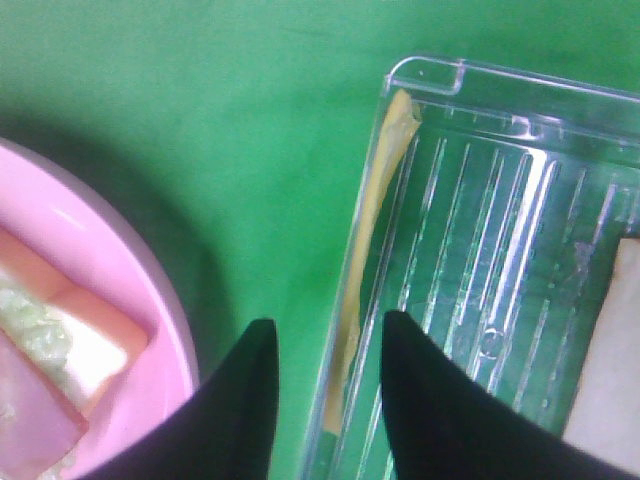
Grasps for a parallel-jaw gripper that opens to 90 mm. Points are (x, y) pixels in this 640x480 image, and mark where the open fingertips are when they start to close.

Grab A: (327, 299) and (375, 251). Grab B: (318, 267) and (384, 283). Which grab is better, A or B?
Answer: B

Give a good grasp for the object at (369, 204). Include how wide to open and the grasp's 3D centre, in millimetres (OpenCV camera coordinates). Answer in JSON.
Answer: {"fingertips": [[316, 253], [389, 270]], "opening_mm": 30, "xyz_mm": [13, 16, 203]}

